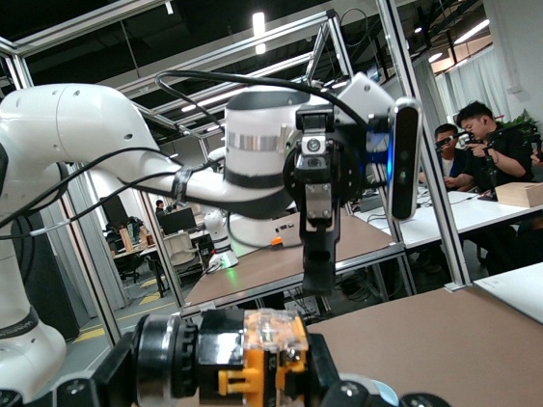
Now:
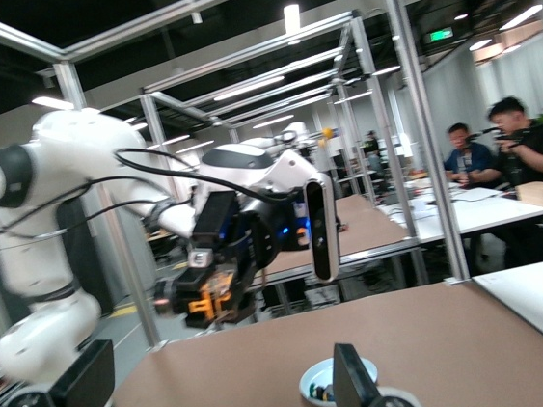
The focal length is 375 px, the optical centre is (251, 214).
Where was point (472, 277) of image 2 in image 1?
[472, 281]
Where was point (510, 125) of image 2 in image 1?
[479, 130]
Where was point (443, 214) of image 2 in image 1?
[440, 213]
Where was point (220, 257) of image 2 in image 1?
moved
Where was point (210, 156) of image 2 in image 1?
moved
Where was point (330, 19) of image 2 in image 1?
[303, 20]
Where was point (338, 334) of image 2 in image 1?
[340, 352]
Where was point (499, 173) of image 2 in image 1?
[470, 177]
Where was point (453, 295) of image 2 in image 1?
[458, 302]
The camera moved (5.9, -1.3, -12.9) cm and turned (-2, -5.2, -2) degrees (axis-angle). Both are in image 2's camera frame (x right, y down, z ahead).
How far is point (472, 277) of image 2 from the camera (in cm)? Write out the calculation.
In image 1: (472, 281)
Lens distortion: small
With the camera's turn undone = (472, 281) rotated by (2, 5.2, 2) degrees = (517, 280)
Parallax in x = 517 − 472 = 45 px
Pixels from centre = 517 − 251 = 266 px
Depth = (focal length × move right − pixels from centre × move ahead) ÷ parallax = (375 × 5.9 − 266 × (-12.9)) ÷ 45 = (2212.5 − (-3431.4)) ÷ 45 = 5643.9 ÷ 45 = 125.4 cm
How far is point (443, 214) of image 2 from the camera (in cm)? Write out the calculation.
In image 1: (440, 213)
Lens distortion: small
With the camera's turn undone = (440, 213) rotated by (2, 5.2, 2) degrees = (485, 207)
Parallax in x = 485 − 443 = 42 px
Pixels from centre = 485 − 251 = 234 px
Depth = (focal length × move right − pixels from centre × move ahead) ÷ parallax = (375 × 5.9 − 234 × (-12.9)) ÷ 42 = (2212.5 − (-3018.6)) ÷ 42 = 5231.1 ÷ 42 = 124.6 cm
